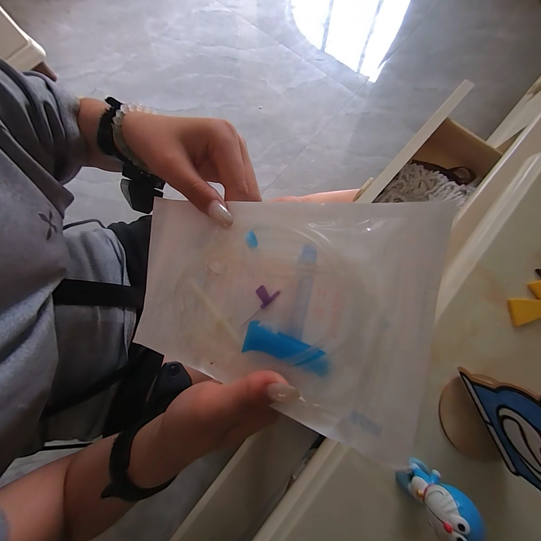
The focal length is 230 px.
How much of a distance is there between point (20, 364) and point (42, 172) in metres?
0.20

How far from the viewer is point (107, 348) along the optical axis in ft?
1.02

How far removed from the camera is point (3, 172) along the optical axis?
0.21 metres

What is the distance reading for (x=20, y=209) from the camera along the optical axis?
0.714 ft

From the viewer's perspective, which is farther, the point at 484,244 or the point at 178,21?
the point at 178,21

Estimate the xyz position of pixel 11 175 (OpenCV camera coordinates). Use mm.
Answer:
(-234, -86, 213)

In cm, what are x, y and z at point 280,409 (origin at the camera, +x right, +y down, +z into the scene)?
(0.6, 7.5, 12.5)

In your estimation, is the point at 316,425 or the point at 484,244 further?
the point at 484,244

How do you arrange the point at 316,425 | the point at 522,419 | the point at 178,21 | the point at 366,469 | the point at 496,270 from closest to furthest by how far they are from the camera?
1. the point at 316,425
2. the point at 522,419
3. the point at 366,469
4. the point at 496,270
5. the point at 178,21

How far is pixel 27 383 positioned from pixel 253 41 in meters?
1.29

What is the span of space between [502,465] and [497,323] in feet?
0.51

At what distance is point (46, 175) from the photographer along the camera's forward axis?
0.26 meters

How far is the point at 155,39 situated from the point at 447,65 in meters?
1.24

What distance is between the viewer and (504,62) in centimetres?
101.9

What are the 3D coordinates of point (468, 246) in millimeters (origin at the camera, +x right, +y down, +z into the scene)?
(252, -30, 296)

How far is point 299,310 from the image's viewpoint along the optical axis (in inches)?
5.42

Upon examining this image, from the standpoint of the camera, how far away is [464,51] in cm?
102.4

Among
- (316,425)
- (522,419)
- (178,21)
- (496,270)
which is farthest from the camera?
(178,21)

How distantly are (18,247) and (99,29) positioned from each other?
139.8 cm

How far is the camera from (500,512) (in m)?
0.24

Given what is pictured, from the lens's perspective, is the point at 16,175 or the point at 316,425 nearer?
the point at 316,425

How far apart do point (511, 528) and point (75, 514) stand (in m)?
0.44

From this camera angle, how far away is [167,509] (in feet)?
2.08
